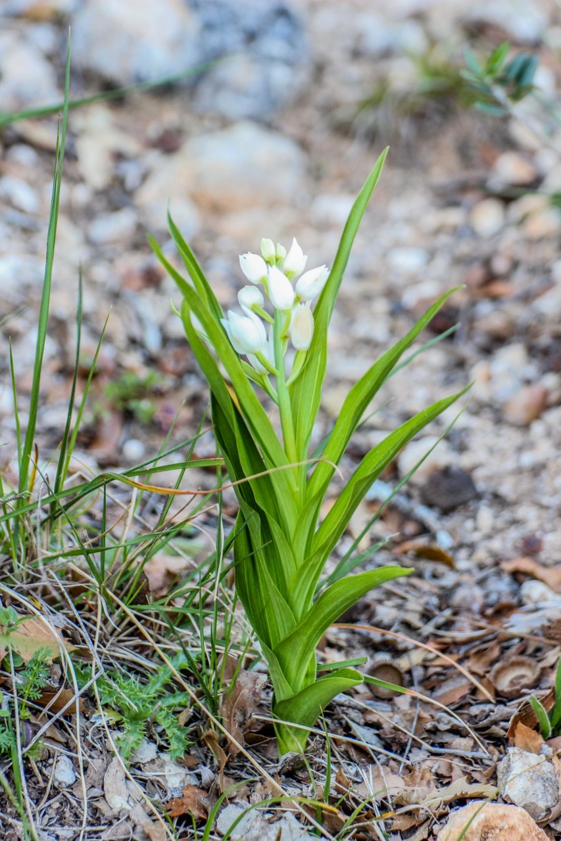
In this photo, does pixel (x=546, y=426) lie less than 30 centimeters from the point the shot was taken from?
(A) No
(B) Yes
(A) No

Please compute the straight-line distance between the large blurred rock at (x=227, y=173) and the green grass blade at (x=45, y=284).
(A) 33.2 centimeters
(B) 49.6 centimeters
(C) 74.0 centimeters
(B) 49.6 centimeters

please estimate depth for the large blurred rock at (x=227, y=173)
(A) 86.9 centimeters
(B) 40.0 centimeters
(A) 86.9 centimeters

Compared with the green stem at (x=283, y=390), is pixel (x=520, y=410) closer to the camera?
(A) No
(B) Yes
(A) No

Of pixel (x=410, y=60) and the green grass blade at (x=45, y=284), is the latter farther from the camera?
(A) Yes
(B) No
(B) No

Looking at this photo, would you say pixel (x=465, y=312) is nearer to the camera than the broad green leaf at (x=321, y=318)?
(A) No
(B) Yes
(A) No

